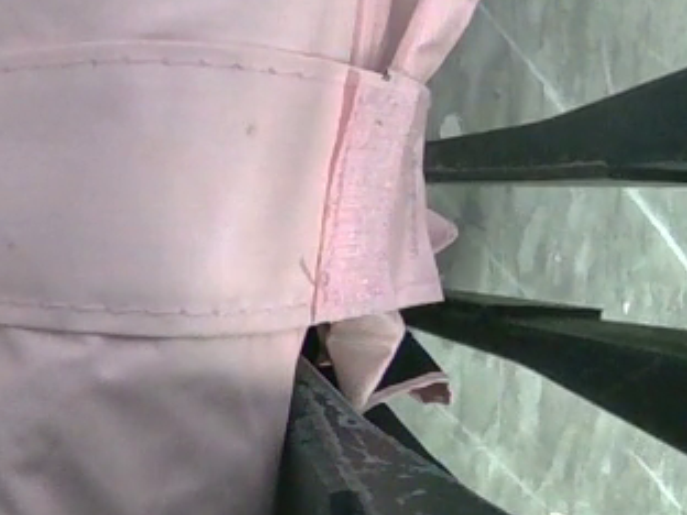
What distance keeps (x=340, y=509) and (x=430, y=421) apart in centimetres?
13.4

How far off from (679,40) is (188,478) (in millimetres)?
212

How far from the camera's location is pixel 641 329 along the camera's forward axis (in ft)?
0.569

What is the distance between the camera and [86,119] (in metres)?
0.093

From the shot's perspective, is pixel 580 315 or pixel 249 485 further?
pixel 580 315

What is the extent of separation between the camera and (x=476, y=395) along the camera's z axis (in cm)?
22.8

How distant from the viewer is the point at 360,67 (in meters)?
0.115

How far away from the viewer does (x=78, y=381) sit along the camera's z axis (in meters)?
0.096

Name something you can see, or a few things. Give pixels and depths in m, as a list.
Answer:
- umbrella [146,157]: 0.094 m

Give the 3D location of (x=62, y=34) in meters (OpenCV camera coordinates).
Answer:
(-0.028, -0.022, 0.092)

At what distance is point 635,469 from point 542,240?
0.076 m

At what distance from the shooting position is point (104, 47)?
91 mm

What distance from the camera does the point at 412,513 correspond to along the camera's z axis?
3.38 inches

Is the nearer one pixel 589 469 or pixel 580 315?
pixel 580 315

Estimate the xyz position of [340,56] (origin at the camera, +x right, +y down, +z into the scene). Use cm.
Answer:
(-0.1, -2.2, 10.7)

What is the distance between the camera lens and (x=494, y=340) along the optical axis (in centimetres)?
17.1

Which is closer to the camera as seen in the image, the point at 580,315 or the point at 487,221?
the point at 580,315

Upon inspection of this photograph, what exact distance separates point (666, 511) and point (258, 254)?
21.9 cm
